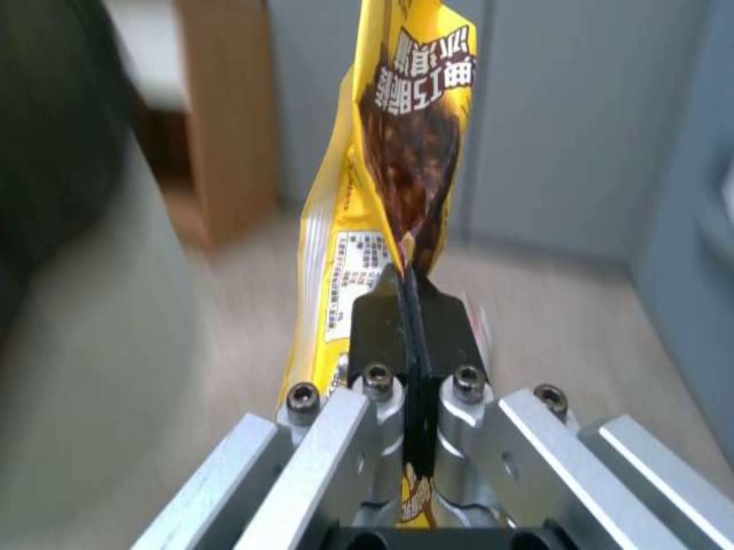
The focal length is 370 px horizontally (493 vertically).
Of the spot at (277,57) and the spot at (227,161), which one is farther from the camera? Reply in plain English.
Of the spot at (227,161) and the spot at (277,57), the more remote from the camera is the spot at (277,57).
Please identify which of the spot at (713,231) and the spot at (279,110) is nearest the camera. Reply in plain English.
In the comparison between the spot at (713,231) and the spot at (279,110), the closer to the camera is the spot at (713,231).
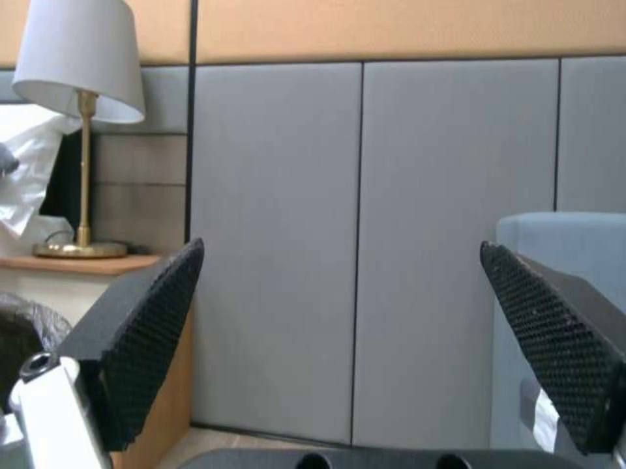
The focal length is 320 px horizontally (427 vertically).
Of the spot at (297,381) and the spot at (536,103), which one is farther from the camera? Reply in plain English.
Of the spot at (536,103) and the spot at (297,381), the more remote from the camera is the spot at (297,381).
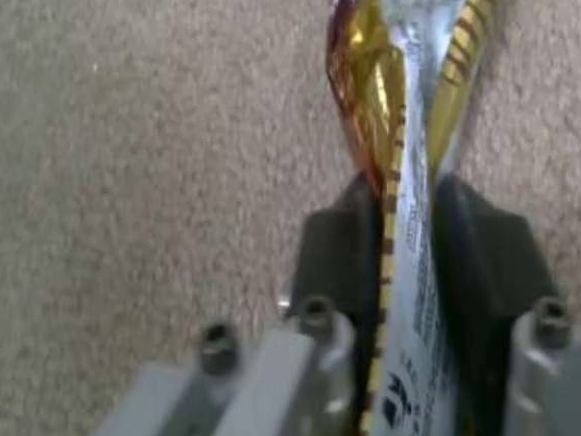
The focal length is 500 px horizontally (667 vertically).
Of the spot at (272,308) and the spot at (346,269), which one is farther from the camera? Reply in plain English.
Of the spot at (346,269) and the spot at (272,308), the more remote from the camera is the spot at (272,308).
